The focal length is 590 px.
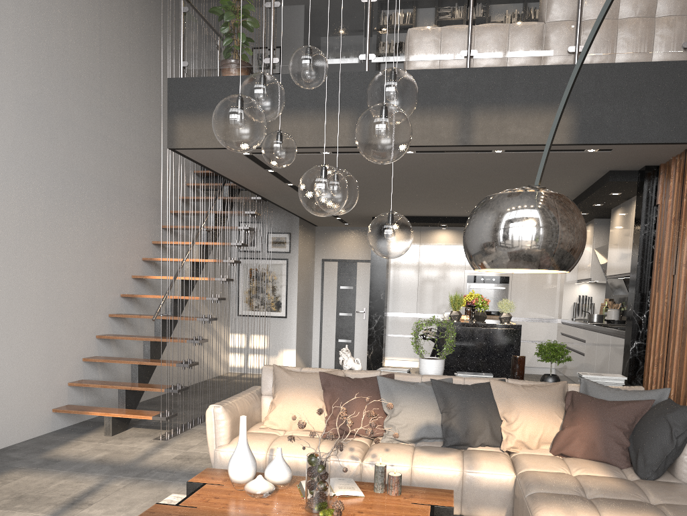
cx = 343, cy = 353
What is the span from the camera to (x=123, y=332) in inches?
268

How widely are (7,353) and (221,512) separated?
10.8 feet

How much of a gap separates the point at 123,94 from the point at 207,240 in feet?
6.13

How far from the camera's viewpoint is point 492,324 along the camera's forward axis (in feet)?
20.9

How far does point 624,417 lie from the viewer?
3.82 m

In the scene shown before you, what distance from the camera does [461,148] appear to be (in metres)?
4.87

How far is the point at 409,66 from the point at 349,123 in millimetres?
684

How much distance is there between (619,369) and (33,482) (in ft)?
17.2

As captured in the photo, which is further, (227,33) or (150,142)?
(150,142)

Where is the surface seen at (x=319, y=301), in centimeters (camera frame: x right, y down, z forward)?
(-45, -98, 1102)

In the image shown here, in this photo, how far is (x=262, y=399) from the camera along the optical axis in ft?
15.5

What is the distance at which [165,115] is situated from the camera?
7.53 m

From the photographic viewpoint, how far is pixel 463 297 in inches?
272

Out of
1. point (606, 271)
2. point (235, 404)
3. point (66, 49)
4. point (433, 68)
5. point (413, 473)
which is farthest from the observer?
point (606, 271)

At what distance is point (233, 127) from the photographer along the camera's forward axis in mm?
2454

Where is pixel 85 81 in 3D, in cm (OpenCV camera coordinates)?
(-259, -273, 590)

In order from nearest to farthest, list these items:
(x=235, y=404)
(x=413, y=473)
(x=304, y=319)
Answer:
(x=413, y=473)
(x=235, y=404)
(x=304, y=319)

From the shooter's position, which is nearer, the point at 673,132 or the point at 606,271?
the point at 673,132

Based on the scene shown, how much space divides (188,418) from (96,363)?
114cm

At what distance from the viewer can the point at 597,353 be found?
6687 millimetres

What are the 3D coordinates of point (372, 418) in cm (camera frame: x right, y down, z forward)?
(14, 31, 278)

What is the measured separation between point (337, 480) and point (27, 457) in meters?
3.01

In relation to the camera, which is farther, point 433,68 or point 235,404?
point 433,68
